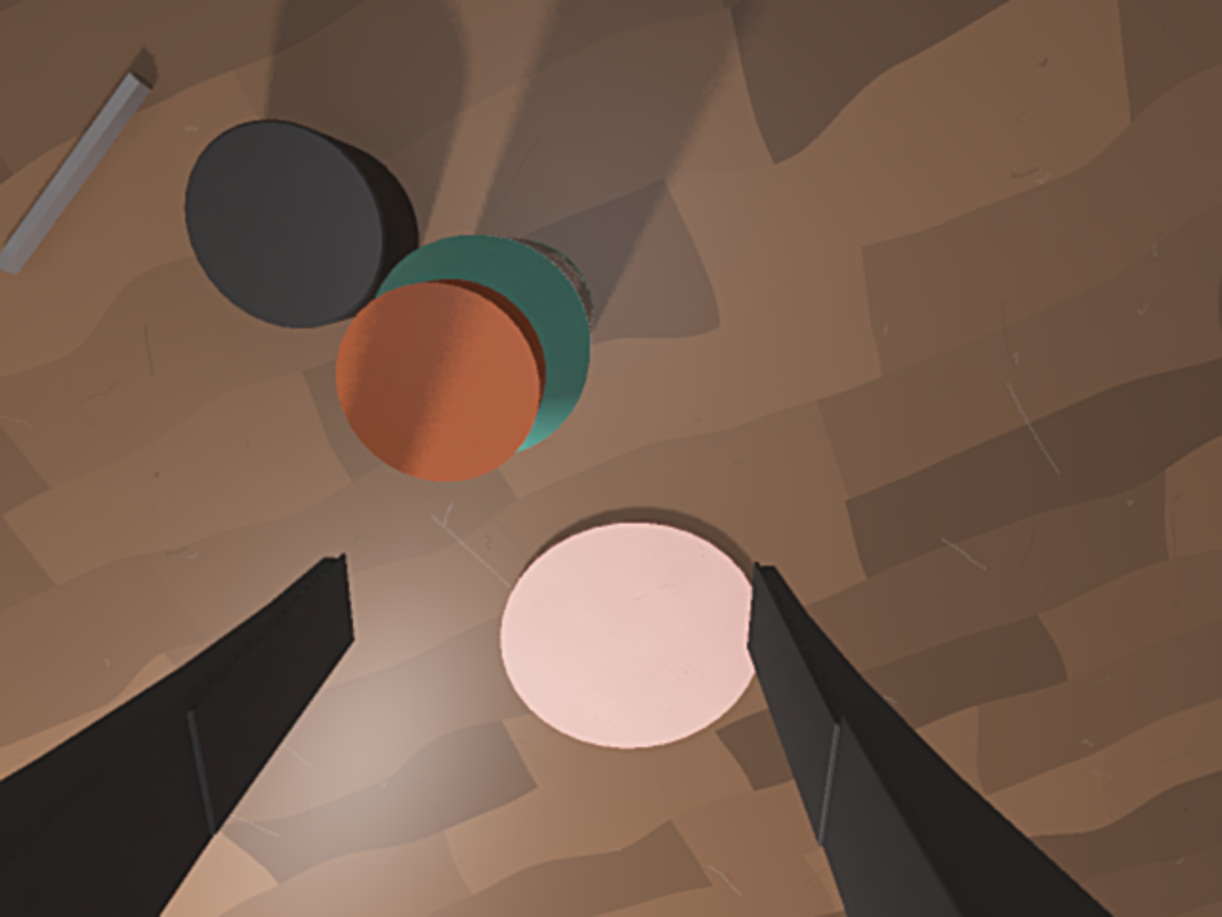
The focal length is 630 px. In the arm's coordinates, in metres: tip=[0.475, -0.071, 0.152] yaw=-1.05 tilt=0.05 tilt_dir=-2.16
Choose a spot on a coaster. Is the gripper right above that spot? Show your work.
Coaster: pixel (629, 633)
Going straight down, the gripper lands at: (573, 437)
Error right in the picture: about 0.021 m
Error up in the picture: about -0.073 m
Picture right, in the arm's axes = (cos(yaw), sin(yaw)) = (cos(-1.05), sin(-1.05)) = (0.498, -0.867)
Picture up, in the arm's axes = (-sin(yaw), cos(yaw)) = (0.867, 0.498)
Move = error right * picture right + error up * picture up = 0.021 * (0.498, -0.867) + (-0.073) * (0.867, 0.498) = (-0.053, -0.055) m
New position = tip + move = (0.475, -0.071) + (-0.053, -0.055) = (0.422, -0.126) m
Length of the move = sqrt((-0.053)^2 + (-0.055)^2) = 0.076 m
Lined up (within 0.02 m)? 0.076 >= 0.02, so no
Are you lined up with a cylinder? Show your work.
Cylinder: pixel (296, 222)
Going straight down, the gripper lands at: (573, 437)
Error right in the picture: about -0.067 m
Error up in the picture: about 0.065 m
Picture right, in the arm's axes = (cos(yaw), sin(yaw)) = (cos(-1.05), sin(-1.05)) = (0.498, -0.867)
Picture up, in the arm's axes = (-sin(yaw), cos(yaw)) = (0.867, 0.498)
Move = error right * picture right + error up * picture up = -0.067 * (0.498, -0.867) + 0.065 * (0.867, 0.498) = (0.023, 0.090) m
New position = tip + move = (0.475, -0.071) + (0.023, 0.090) = (0.498, 0.019) m
Length of the move = sqrt(0.023^2 + 0.090^2) = 0.093 m
Lined up (within 0.02 m)? 0.093 >= 0.02, so no
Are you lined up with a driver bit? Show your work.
Driver bit: pixel (75, 170)
Going straight down, the gripper lands at: (573, 437)
Error right in the picture: about -0.141 m
Error up in the picture: about 0.078 m
Picture right, in the arm's axes = (cos(yaw), sin(yaw)) = (cos(-1.05), sin(-1.05)) = (0.498, -0.867)
Picture up, in the arm's axes = (-sin(yaw), cos(yaw)) = (0.867, 0.498)
Move = error right * picture right + error up * picture up = -0.141 * (0.498, -0.867) + 0.078 * (0.867, 0.498) = (-0.003, 0.161) m
New position = tip + move = (0.475, -0.071) + (-0.003, 0.161) = (0.472, 0.090) m
Length of the move = sqrt((-0.003)^2 + 0.161^2) = 0.161 m
Lined up (within 0.02 m)? 0.161 >= 0.02, so no
